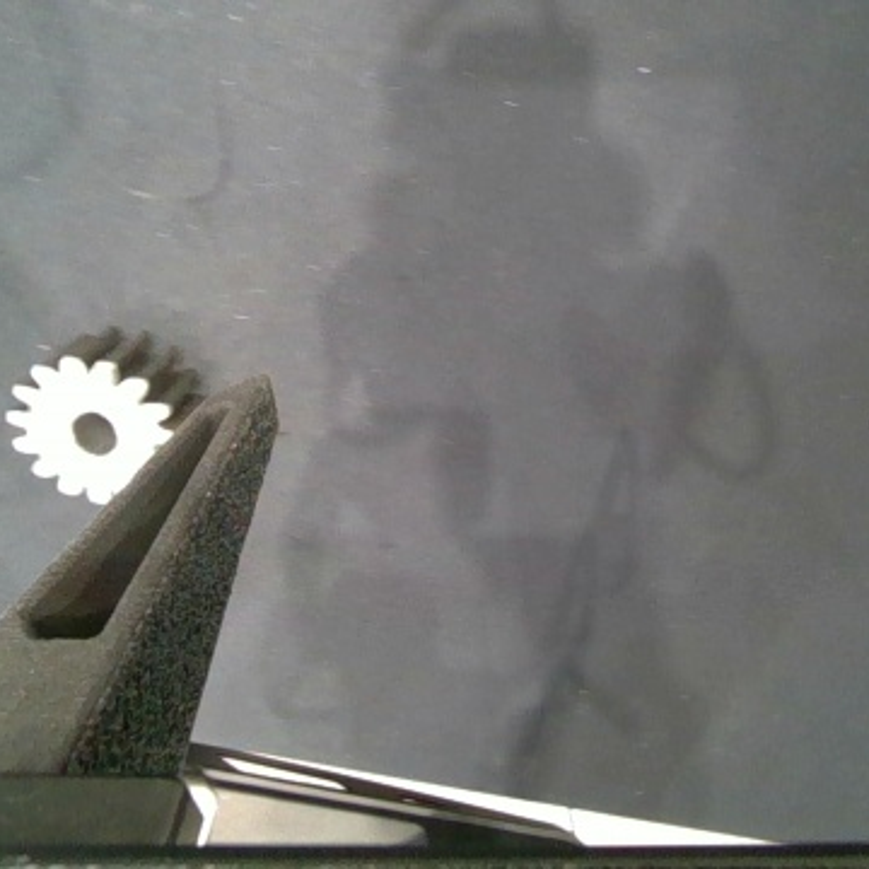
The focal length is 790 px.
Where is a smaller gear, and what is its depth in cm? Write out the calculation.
Pixel: (109, 397)
Edge pixels: (35, 474), (151, 345)
Size in pixels = sqrt((151 - 35)**2 + (474 - 345)**2) = 173 px
Physical size ~ 5.4 cm
Distance = focal length * physical size / size in pixels = 790 * 5.4 / 173 = 24.7 cm
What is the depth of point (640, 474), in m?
0.284
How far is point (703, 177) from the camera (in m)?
0.239
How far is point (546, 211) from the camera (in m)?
0.243
